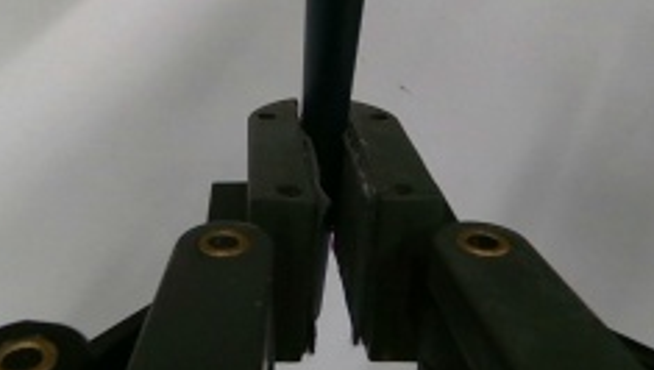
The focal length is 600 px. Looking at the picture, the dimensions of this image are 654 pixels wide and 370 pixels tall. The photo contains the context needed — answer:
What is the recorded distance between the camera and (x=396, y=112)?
222 millimetres

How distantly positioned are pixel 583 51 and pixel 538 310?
8.68 inches

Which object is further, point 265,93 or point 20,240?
point 265,93

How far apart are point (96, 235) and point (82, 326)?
0.028 m

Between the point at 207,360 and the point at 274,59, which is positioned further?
the point at 274,59

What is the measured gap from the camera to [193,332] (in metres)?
0.061

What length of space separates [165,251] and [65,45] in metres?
0.087

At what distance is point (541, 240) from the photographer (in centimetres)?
21.0

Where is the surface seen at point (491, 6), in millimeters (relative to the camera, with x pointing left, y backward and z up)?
(-70, -260, 77)

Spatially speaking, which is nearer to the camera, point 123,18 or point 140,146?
point 140,146

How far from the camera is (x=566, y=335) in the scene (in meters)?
0.063

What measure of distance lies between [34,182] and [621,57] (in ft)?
0.771

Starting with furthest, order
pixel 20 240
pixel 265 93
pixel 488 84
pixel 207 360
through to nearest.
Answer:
pixel 488 84
pixel 265 93
pixel 20 240
pixel 207 360

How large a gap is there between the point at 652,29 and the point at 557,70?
6.0cm

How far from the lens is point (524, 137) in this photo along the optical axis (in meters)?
0.229

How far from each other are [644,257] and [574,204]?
0.090 ft

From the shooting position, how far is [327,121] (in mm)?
102

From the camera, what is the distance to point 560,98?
0.796 ft

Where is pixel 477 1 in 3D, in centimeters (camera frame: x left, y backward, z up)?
(-6.4, -26.0, 7.9)

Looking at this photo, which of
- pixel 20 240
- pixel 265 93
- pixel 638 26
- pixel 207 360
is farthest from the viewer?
pixel 638 26

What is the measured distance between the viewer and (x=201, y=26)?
223mm

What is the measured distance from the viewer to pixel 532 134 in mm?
231

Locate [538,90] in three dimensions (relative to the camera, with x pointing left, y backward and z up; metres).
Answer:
(-0.082, -0.242, 0.038)
